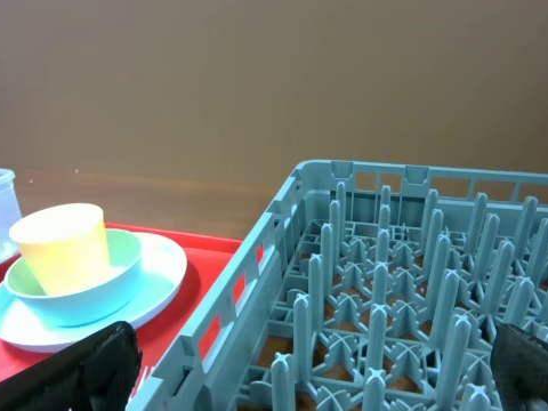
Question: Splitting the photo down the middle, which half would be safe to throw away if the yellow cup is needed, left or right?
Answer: right

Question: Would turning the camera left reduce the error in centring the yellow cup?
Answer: yes

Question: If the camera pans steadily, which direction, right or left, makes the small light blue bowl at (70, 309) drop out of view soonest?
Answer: right

